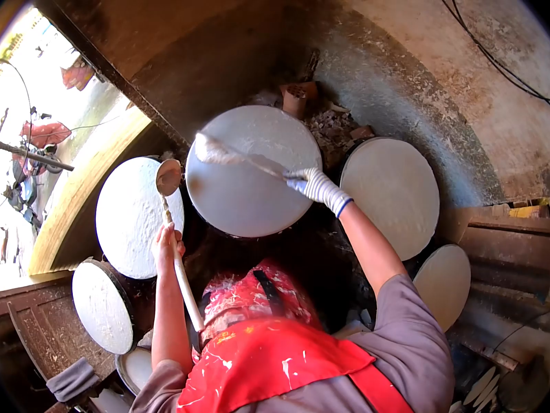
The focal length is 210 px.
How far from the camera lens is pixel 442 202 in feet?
2.379

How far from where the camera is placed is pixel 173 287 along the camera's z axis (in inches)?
13.74

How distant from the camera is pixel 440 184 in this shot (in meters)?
0.682

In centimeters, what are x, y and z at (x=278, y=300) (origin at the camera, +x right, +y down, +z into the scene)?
(0.7, 21.0, 44.0)

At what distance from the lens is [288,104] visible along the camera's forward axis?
85.5cm

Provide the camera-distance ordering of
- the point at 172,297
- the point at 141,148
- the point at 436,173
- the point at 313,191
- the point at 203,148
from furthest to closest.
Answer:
the point at 141,148 → the point at 436,173 → the point at 203,148 → the point at 313,191 → the point at 172,297

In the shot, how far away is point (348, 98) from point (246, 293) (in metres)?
0.893

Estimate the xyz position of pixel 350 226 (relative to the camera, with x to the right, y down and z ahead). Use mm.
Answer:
(153, 39, 406)

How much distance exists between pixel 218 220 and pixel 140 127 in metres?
0.821

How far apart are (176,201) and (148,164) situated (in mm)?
171

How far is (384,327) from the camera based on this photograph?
0.243 m

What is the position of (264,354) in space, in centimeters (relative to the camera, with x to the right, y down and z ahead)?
(-1.4, 18.3, 21.5)

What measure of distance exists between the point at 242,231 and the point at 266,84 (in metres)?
0.812

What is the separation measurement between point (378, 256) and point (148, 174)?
65.0cm

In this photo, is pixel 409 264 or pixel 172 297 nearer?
pixel 172 297

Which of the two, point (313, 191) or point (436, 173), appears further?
point (436, 173)

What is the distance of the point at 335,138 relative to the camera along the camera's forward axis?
0.898m

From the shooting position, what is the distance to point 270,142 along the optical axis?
0.547 metres

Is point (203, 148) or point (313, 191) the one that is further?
point (203, 148)

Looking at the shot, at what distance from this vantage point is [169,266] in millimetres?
366

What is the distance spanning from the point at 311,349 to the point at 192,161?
0.534m

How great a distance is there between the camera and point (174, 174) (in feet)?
1.732

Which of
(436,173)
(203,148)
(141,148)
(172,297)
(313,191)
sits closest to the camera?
(172,297)
